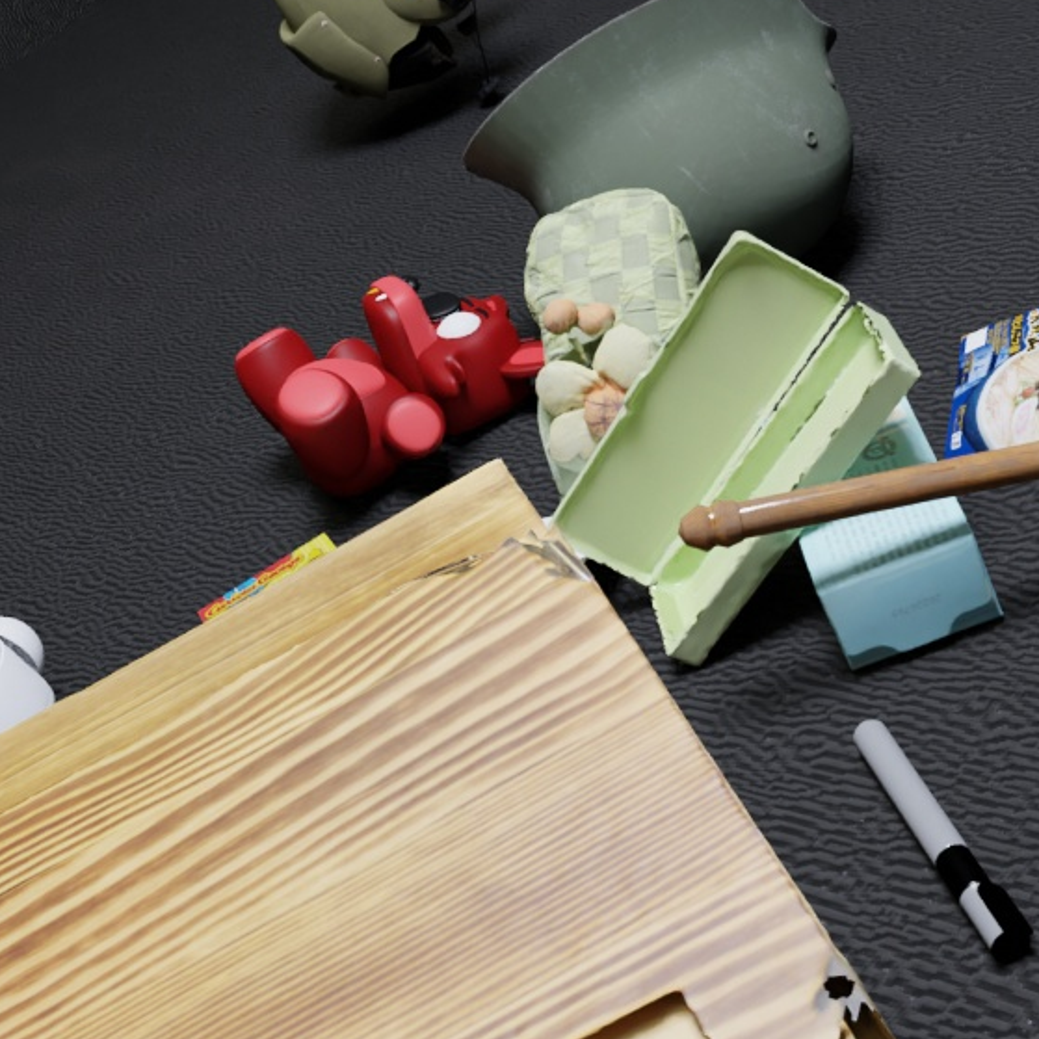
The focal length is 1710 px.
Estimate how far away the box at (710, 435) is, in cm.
82.0
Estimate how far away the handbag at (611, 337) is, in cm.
96.3
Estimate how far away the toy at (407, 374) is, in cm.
112.3
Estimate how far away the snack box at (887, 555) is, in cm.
84.0
